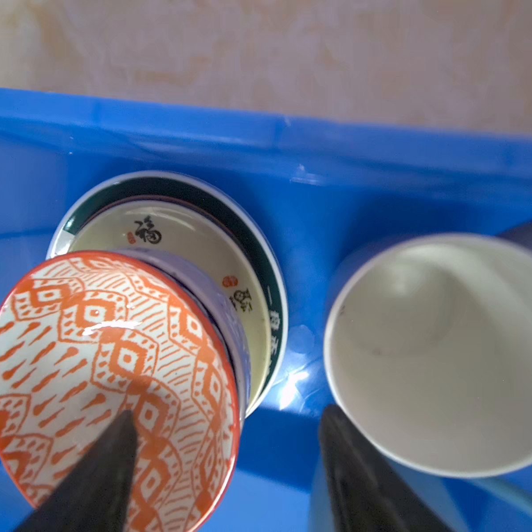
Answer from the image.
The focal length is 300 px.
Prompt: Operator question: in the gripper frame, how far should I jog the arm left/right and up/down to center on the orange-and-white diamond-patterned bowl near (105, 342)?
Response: Left by 6.7 centimeters; down by 2.8 centimeters

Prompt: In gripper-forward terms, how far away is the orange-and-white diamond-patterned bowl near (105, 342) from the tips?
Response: Roughly 6.6 centimeters

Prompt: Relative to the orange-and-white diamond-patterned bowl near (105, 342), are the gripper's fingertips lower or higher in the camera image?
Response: Lower

